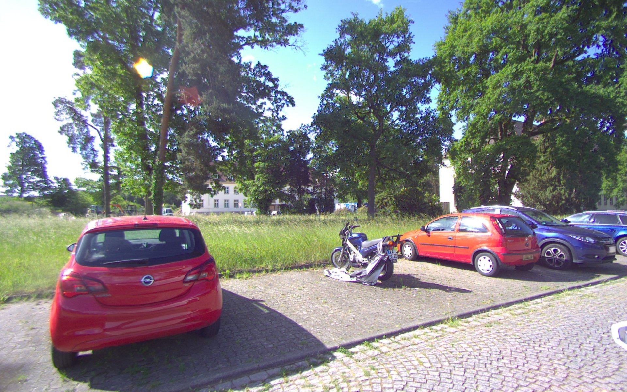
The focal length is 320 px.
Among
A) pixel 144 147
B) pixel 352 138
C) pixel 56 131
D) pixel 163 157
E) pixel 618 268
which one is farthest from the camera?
pixel 56 131

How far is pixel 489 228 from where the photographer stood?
7509 mm

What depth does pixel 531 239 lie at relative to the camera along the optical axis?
25.4 ft

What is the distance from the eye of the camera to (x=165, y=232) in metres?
3.75

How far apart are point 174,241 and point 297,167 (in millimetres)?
49933

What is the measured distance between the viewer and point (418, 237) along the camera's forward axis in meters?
9.26

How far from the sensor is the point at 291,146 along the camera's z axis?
177ft

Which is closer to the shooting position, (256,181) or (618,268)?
(618,268)

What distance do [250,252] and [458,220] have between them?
17.8 feet

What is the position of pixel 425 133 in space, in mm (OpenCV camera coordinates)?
(9042, -5177, 26576)

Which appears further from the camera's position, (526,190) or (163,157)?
(526,190)

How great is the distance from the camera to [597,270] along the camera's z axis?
26.6ft

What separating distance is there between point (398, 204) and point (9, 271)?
1293 inches

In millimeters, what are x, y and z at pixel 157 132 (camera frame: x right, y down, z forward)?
(-11698, -4710, 23756)

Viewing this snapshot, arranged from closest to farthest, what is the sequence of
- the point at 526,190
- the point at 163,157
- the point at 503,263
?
the point at 503,263 → the point at 163,157 → the point at 526,190

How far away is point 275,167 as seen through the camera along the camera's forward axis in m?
54.6

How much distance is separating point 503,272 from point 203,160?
65.4ft

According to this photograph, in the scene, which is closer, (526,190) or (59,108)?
(59,108)

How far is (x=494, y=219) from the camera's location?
25.4ft

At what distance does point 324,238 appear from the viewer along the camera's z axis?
989 centimetres

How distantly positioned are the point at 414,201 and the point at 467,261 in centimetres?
2682

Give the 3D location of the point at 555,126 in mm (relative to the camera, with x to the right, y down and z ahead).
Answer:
(21920, -6270, 29432)

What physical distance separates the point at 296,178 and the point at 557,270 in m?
44.5
